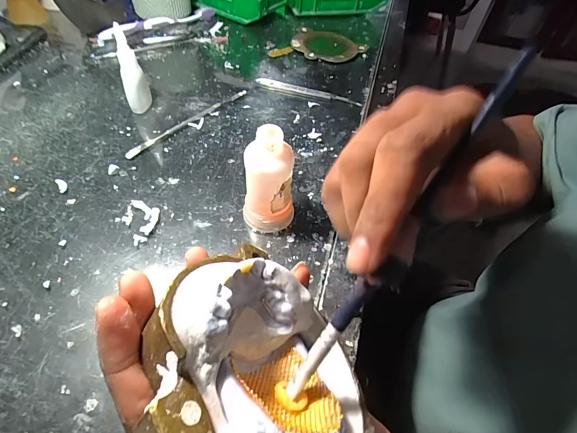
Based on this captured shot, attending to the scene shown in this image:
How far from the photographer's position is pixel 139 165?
324 mm

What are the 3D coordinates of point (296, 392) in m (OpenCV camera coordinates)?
(0.003, 0.076, 0.142)

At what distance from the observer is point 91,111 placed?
374 mm

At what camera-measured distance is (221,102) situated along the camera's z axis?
0.394 m

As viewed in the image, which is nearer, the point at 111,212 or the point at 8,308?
the point at 8,308

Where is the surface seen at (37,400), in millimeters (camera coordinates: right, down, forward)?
(-150, 110, 197)

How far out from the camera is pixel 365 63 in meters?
0.475

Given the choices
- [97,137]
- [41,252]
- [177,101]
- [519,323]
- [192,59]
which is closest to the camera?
[519,323]

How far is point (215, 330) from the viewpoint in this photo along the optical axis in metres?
0.125

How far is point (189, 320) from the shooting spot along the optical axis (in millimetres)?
124

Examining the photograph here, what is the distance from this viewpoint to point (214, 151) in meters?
0.343

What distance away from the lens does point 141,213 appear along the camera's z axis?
286 millimetres

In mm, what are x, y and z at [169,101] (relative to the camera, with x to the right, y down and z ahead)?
(-142, -136, 392)

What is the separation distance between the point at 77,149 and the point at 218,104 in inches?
6.14

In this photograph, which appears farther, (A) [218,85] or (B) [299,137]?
(A) [218,85]

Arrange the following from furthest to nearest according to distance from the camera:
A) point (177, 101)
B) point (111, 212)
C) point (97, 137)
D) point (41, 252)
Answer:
point (177, 101), point (97, 137), point (111, 212), point (41, 252)

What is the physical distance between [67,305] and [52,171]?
148mm

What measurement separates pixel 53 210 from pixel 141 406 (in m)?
0.233

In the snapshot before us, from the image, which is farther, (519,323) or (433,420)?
(433,420)

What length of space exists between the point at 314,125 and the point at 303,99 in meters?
0.055

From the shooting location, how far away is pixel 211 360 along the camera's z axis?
0.408 ft

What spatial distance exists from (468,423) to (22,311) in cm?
31.8

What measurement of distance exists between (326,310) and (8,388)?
206 mm
